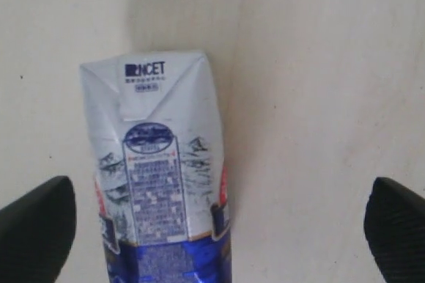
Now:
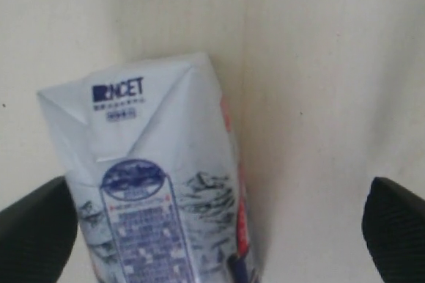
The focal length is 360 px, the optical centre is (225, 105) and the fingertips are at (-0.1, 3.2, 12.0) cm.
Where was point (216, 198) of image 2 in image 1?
[208, 158]
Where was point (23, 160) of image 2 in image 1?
[31, 128]
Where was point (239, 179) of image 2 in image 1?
[223, 149]
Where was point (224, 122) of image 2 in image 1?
[217, 103]
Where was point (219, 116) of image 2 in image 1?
[214, 98]
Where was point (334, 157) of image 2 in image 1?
[297, 143]
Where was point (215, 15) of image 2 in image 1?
[215, 21]
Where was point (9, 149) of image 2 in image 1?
[20, 116]
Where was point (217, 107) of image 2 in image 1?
[214, 91]
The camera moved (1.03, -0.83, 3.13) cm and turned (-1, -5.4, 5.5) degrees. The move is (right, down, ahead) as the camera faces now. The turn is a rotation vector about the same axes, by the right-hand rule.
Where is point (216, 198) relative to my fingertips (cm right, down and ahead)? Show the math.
Match in image 1: (208, 158)
Lens distortion: small
With the camera's turn undone = (208, 158) rotated by (1, 5.4, -5.5) degrees = (247, 151)
Parallax in y = 151 - 198 = -47 px
Pixels from centre = 151 - 105 = 46 px
Depth = (focal length × move down - pixels from centre × move ahead) / parallax = (360 × (-0.83) - 46 × 3.13) / (-47) = (-298.8 - 143.98) / (-47) = -442.78 / (-47) = 9.4 cm
Right of the camera = (x - centre x) × depth / focal length = (216 - 225) × 9.4 / 360 = -0.2 cm
Down from the camera = (y - centre y) × depth / focal length = (198 - 105) × 9.4 / 360 = 2.4 cm
From the fingertips = (right, down, depth) - fingertips = (-0.2, 2.4, 9.4) - (-0.1, 3.2, 12.0) = (-0.1, -0.8, -2.6) cm
Would the fingertips close on that exact spot? maybe
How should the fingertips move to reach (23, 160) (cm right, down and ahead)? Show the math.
Match in image 1: (31, 128)
Lens distortion: small
With the camera's turn undone = (31, 128) rotated by (1, 5.4, -5.5) degrees = (76, 137)
Parallax in x = 76 - 23 = 53 px
Pixels from centre = 76 - 225 = -149 px
Depth = (focal length × move right - pixels from centre × move ahead) / parallax = (360 × 1.03 - (-149) × 3.13) / 53 = (370.8 - (-466.37)) / 53 = 837.17 / 53 = 15.8 cm
Right of the camera = (x - centre x) × depth / focal length = (23 - 225) × 15.8 / 360 = -8.9 cm
Down from the camera = (y - centre y) × depth / focal length = (160 - 105) × 15.8 / 360 = 2.4 cm
From the fingertips = (right, down, depth) - fingertips = (-8.9, 2.4, 15.8) - (-0.1, 3.2, 12.0) = (-8.8, -0.8, 3.8) cm
Would the fingertips close on that exact spot? no
